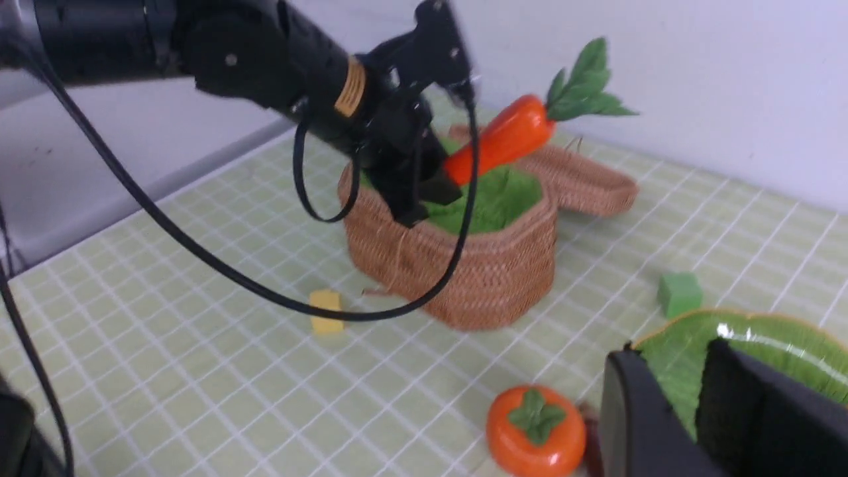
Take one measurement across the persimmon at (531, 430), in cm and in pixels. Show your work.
Physical span ≈ 8.6 cm
Edge pixels: (486, 430), (585, 430)
Apparent span = 585 − 486 = 99 px
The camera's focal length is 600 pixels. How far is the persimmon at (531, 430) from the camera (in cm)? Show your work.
Distance = focal length × physical span / apparent span = 600 × 8.6 / 99 = 52.1 cm
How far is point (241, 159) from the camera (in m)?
1.090
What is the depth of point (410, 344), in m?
0.688
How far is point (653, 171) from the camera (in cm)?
91.2
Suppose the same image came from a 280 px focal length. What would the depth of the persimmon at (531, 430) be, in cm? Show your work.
Distance = focal length × physical span / apparent span = 280 × 8.6 / 99 = 24.3 cm
